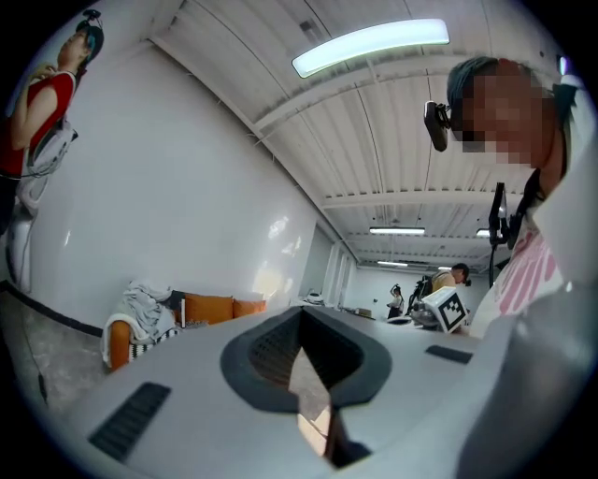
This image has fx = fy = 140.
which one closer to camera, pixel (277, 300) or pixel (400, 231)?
pixel (277, 300)
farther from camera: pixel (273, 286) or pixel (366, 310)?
pixel (366, 310)
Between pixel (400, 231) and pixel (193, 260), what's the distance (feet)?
10.3
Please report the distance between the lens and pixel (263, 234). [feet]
6.0
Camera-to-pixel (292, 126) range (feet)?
4.9
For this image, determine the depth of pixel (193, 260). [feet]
3.7
